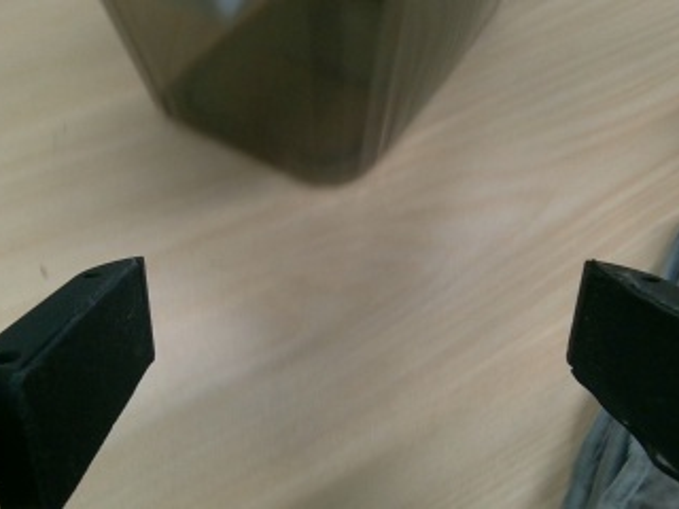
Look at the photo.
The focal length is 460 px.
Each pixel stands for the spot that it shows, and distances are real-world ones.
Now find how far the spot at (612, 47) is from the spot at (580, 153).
91 millimetres
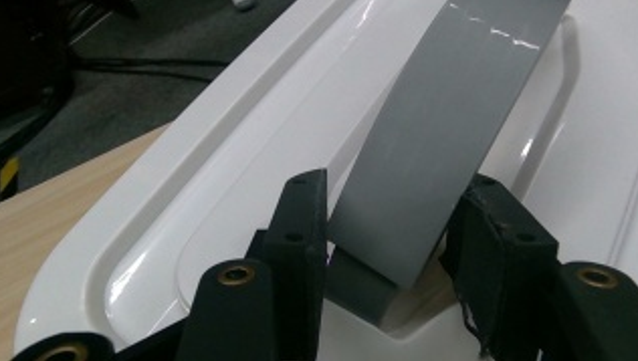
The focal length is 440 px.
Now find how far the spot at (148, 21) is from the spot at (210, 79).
476 millimetres
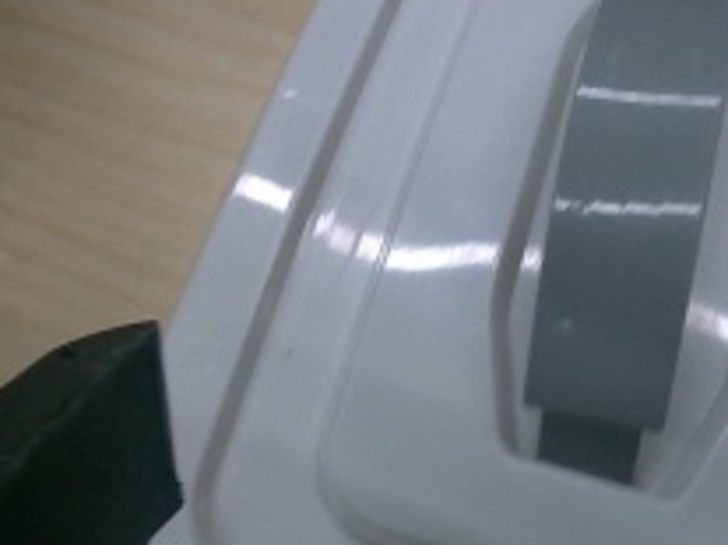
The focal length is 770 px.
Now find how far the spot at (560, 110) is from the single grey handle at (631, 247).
68 millimetres
